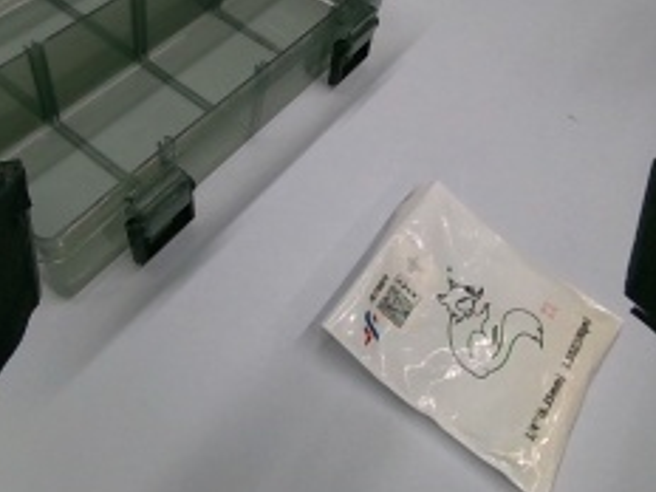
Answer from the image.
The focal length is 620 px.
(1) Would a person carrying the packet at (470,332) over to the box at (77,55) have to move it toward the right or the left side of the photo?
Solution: left
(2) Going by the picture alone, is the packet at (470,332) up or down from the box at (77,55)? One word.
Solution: down
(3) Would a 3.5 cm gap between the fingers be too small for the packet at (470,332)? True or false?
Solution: true
